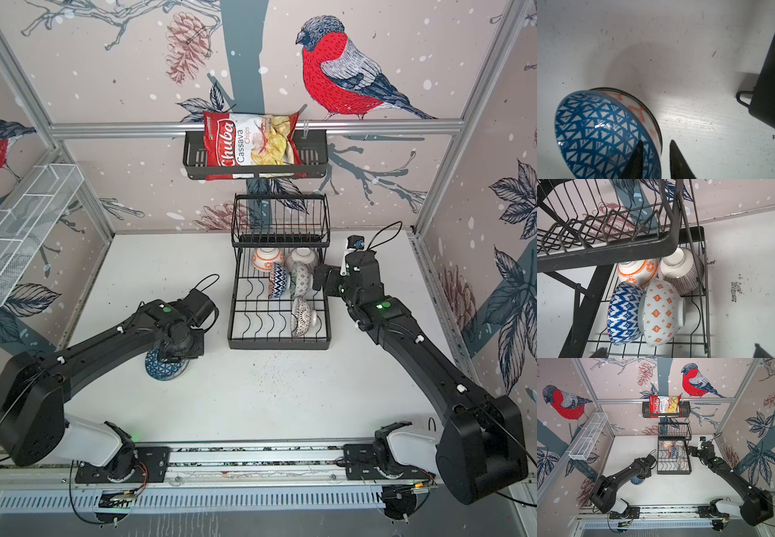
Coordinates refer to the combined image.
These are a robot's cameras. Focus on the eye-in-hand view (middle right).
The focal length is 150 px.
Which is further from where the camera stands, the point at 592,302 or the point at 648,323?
the point at 592,302

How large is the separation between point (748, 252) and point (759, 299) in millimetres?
119

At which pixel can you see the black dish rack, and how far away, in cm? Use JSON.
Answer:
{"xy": [575, 260], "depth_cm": 14.6}

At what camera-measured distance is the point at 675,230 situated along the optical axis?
116 millimetres

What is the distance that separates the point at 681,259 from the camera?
0.967ft

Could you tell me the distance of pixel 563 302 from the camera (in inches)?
19.87

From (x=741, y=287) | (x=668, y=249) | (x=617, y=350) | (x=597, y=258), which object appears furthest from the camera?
(x=617, y=350)

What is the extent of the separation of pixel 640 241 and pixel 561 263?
0.085 meters

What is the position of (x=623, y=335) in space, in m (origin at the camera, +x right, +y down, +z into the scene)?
(-0.052, 0.107, 0.261)

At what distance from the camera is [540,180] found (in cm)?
30.3

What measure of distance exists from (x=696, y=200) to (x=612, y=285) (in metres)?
0.351

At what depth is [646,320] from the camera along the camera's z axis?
0.226 m

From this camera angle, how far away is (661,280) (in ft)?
0.887

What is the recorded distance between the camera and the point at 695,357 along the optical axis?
26.9cm

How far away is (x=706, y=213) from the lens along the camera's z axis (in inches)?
18.07

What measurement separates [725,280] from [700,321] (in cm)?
10.7

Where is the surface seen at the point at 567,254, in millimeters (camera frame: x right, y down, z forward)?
(-75, -11, 142)

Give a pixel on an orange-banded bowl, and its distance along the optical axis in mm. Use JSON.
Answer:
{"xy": [638, 271], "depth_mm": 353}

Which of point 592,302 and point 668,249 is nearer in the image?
point 668,249
